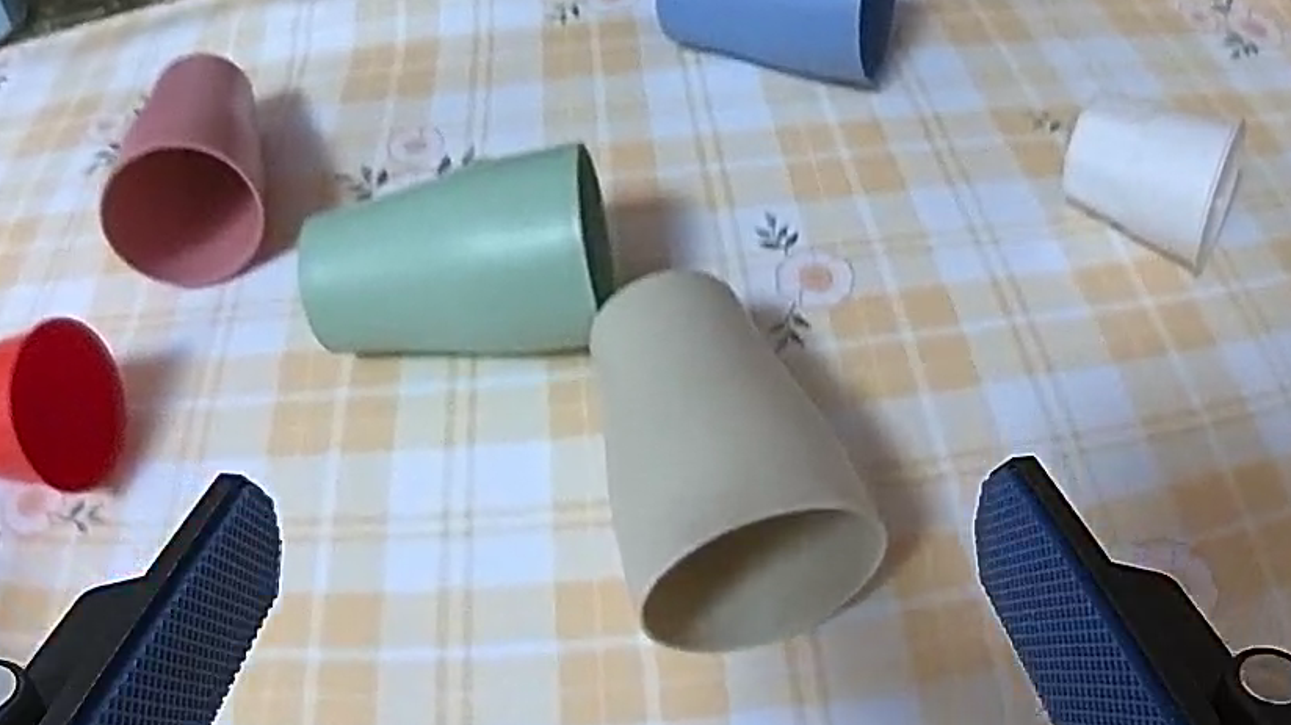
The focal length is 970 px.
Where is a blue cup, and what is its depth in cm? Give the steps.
Pixel: (777, 8)
Endpoints: (655, 10), (895, 10)
Span in the image = 895 - 655 = 240 px
Actual span: about 11.7 cm
Distance = focal length * actual span / span in the image = 970 * 11.7 / 240 = 47.3 cm
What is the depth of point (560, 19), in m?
0.518
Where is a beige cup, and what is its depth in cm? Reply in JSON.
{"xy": [730, 462], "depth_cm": 24.4}
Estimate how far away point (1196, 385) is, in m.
0.318
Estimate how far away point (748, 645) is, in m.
0.271
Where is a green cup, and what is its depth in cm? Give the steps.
Pixel: (456, 277)
Endpoints: (440, 175), (468, 356)
Span in the image = sqrt((468 - 440)^2 + (356 - 175)^2) = 183 px
Actual span: about 6.4 cm
Distance = focal length * actual span / span in the image = 970 * 6.4 / 183 = 33.9 cm
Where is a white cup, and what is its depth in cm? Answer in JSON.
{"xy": [1157, 165], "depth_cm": 33.5}
